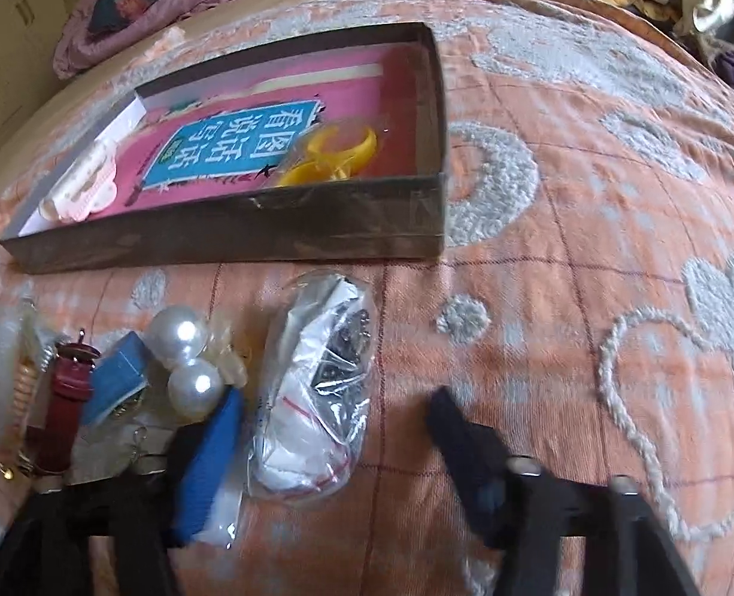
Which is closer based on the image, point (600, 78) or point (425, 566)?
point (425, 566)

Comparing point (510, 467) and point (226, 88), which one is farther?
point (226, 88)

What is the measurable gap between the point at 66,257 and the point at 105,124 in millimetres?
185

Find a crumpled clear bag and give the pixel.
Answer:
(318, 387)

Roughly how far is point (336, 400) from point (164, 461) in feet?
0.175

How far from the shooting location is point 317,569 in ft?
0.300

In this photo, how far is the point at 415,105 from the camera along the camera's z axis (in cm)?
21.6

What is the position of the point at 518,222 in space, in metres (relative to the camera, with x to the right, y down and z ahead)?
(0.064, -0.031, 0.144)

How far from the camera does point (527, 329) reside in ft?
0.397

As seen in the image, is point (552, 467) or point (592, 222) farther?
point (592, 222)

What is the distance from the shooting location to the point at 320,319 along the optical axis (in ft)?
0.372

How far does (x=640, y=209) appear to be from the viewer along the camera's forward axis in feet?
0.450

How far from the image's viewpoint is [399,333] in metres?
0.132

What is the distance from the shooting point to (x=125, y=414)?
0.120 m

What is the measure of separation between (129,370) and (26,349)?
0.369 ft

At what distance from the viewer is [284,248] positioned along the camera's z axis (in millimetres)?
149

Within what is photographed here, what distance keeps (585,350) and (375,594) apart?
10.5cm

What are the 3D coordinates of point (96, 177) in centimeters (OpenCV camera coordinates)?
(-19.4, -9.0, 20.4)
